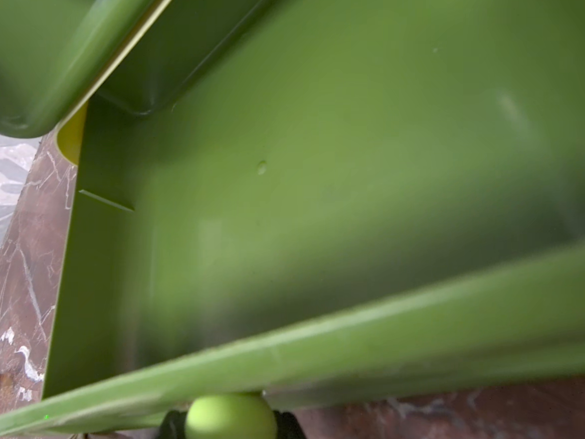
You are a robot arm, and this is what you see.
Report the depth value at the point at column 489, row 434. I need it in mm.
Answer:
90 millimeters or so.
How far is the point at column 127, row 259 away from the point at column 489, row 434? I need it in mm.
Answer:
About 156 millimeters, straight-line.
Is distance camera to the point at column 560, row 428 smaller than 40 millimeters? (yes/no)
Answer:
No.
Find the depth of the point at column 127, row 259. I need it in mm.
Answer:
The point at column 127, row 259 sits about 165 millimeters away.
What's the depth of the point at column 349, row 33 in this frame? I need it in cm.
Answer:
Its depth is about 12.8 centimeters.
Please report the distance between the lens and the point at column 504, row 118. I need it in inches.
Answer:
About 3.5 inches.
